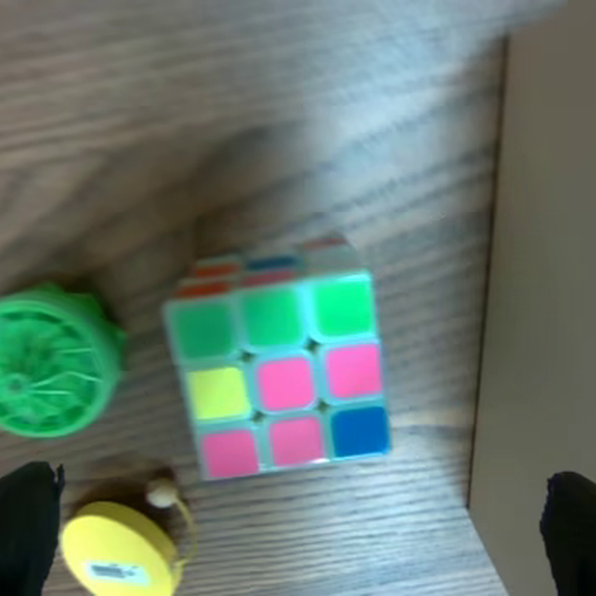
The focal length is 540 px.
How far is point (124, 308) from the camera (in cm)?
20.0
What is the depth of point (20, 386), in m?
0.182
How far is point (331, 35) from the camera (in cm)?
17.7
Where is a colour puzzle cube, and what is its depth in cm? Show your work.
Pixel: (267, 315)
Edges: (179, 373), (379, 342)
Span in the image = √((379 - 179)² + (373 - 342)²) = 202 px
Real span ≈ 5.5 cm
Depth = focal length × real span / span in the image = 540 × 5.5 / 202 = 14.7 cm
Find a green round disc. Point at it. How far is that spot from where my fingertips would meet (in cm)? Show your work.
Where the fingertips would meet: pixel (299, 489), depth ≈ 9.5 cm
Green round disc: pixel (40, 345), depth ≈ 17.9 cm
Forward = object depth - fingertip depth = 17.9 - 9.5 = 8.4 cm
Right of the fingertips ≈ -8.8 cm
Down from the fingertips ≈ -1.8 cm
Distance = √(forward² + right² + down²) = √(8.4² + (-8.8)² + (-1.8)²) = 12.3 cm
